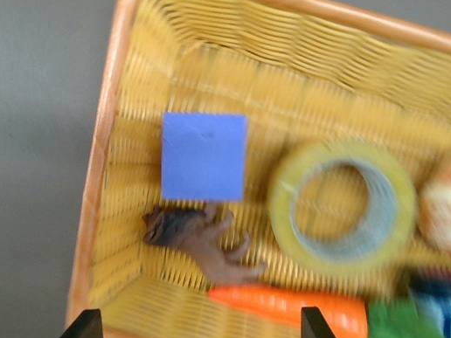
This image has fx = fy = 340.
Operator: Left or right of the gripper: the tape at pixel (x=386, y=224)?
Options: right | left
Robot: right
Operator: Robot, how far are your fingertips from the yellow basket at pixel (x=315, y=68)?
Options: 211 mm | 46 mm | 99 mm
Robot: 211 mm
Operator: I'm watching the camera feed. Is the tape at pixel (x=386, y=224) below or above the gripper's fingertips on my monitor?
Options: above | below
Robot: above
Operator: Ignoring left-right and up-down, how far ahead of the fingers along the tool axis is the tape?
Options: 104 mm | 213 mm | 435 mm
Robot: 104 mm
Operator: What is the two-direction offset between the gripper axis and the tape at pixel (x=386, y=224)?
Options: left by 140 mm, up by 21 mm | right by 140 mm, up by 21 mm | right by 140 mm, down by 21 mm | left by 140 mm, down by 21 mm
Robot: right by 140 mm, up by 21 mm
